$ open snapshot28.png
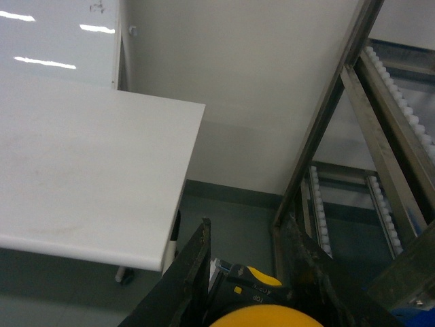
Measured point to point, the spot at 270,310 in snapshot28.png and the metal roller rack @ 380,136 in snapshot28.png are 65.1 cm apart.
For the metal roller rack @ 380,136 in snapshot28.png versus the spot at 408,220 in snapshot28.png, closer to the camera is the spot at 408,220 in snapshot28.png.
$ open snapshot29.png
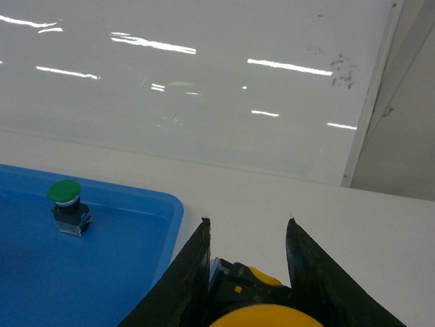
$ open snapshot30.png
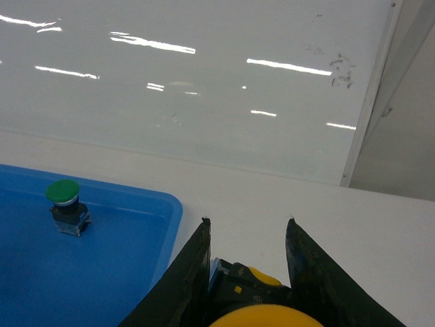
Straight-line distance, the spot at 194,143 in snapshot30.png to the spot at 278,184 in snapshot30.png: 18.5 cm.
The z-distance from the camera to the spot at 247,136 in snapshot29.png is 54.7 cm.
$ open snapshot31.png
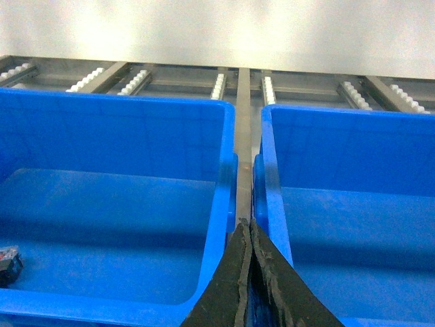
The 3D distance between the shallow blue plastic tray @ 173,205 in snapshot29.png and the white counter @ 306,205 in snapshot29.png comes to 24.1 cm.
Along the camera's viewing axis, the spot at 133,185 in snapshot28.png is 48.4 cm out.
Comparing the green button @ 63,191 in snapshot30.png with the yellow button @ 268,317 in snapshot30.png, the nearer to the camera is the yellow button.
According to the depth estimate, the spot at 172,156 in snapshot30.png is 55.9 cm from the camera.
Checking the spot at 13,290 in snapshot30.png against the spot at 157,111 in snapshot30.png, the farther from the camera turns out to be the spot at 157,111 in snapshot30.png.
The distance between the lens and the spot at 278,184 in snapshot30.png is 53.0 cm.
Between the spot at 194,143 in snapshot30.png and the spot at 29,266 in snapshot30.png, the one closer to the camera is the spot at 29,266 in snapshot30.png.
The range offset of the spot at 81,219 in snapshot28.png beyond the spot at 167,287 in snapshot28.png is 34.6 cm.
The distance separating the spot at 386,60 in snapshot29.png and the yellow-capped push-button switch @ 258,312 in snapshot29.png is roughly 58.1 cm.
